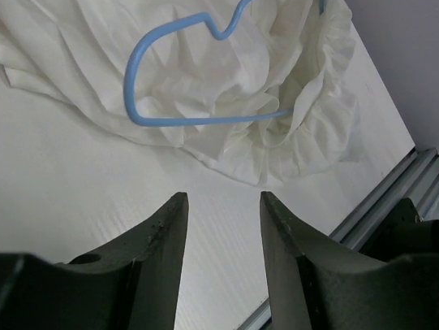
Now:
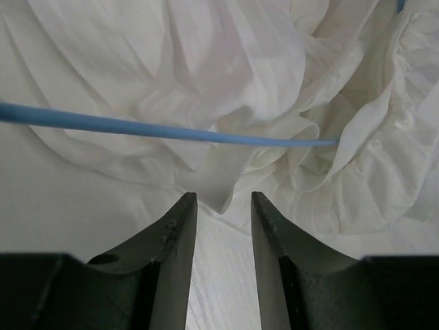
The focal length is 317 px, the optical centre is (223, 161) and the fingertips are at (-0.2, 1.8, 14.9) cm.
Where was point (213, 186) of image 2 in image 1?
[210, 144]
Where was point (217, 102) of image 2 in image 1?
[219, 82]
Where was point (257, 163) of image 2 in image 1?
[237, 128]
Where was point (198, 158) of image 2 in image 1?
[202, 124]
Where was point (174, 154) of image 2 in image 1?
[186, 122]
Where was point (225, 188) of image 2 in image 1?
[217, 146]
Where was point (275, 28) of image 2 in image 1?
[249, 33]
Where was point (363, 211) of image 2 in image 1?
[313, 157]
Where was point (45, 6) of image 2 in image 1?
[95, 20]
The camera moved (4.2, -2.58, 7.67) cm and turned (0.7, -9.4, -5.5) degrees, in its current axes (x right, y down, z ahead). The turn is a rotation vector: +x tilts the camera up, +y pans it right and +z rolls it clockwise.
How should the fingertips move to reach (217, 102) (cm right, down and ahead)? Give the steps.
Same point in image 1: (219, 82)
Lens distortion: small
Without the rotation = (219, 82) rotated by (-0.7, 9.4, 5.5) degrees = (279, 88)
Shift in x = 279 - 217 = 62 px
Pixels from centre = 279 - 223 = 56 px
Depth = (focal length * move right - pixels from centre * move ahead) / shift = (317 * 4.2 - 56 * 7.67) / 62 = (1331.4 - 429.52) / 62 = 901.88 / 62 = 14.5 cm
Right of the camera = (x - centre x) * depth / focal length = (217 - 223) * 14.5 / 317 = -0.3 cm
Down from the camera = (y - centre y) * depth / focal length = (102 - 161) * 14.5 / 317 = -2.7 cm
From the fingertips = (right, down, depth) - fingertips = (-0.3, -2.7, 14.5) - (-0.2, 1.8, 14.9) = (-0.1, -4.5, -0.4) cm
Between the fingers? no
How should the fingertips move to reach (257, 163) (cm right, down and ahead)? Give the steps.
Same point in image 1: (237, 128)
Lens distortion: small
Without the rotation = (237, 128) rotated by (-0.7, 9.4, 5.5) degrees = (293, 135)
Shift in x = 293 - 257 = 36 px
Pixels from centre = 293 - 223 = 70 px
Depth = (focal length * move right - pixels from centre * move ahead) / shift = (317 * 4.2 - 70 * 7.67) / 36 = (1331.4 - 536.9) / 36 = 794.5 / 36 = 22.1 cm
Right of the camera = (x - centre x) * depth / focal length = (257 - 223) * 22.1 / 317 = 2.4 cm
Down from the camera = (y - centre y) * depth / focal length = (163 - 161) * 22.1 / 317 = 0.1 cm
From the fingertips = (right, down, depth) - fingertips = (2.4, 0.1, 22.1) - (-0.2, 1.8, 14.9) = (2.6, -1.7, 7.2) cm
Between the fingers? no
